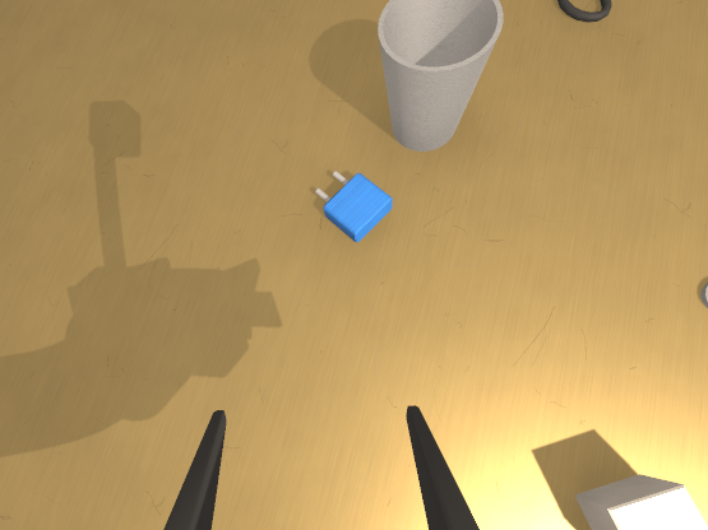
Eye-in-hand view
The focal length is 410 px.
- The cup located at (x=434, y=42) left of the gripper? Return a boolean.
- False
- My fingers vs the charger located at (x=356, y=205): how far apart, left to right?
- The TCP must translate sideways to align with the charger located at (x=356, y=205), by 3.4 cm to the right.
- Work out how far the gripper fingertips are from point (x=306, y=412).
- Point (x=306, y=412) is located 15.4 cm from the end effector's fingertips.
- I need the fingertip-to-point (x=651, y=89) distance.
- From the end effector fingertips to point (x=651, y=89) it is 35.3 cm.
